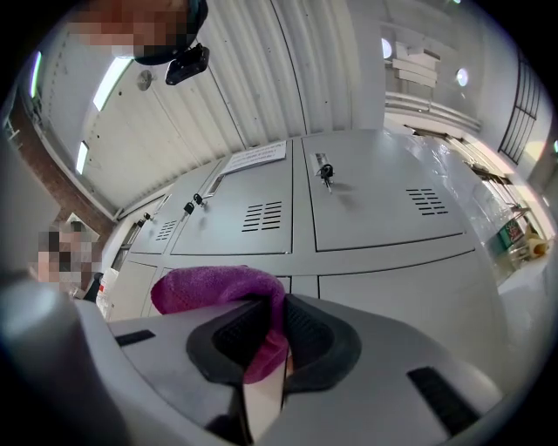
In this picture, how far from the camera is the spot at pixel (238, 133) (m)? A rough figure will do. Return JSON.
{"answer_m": 1.25}
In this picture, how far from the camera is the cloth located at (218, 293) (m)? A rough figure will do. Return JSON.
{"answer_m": 0.09}
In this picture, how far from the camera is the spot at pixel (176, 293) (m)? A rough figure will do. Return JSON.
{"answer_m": 0.08}
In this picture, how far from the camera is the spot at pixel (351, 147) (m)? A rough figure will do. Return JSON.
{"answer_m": 0.29}
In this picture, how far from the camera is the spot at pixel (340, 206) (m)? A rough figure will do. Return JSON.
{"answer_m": 0.19}
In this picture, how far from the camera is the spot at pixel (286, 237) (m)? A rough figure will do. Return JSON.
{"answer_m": 0.18}
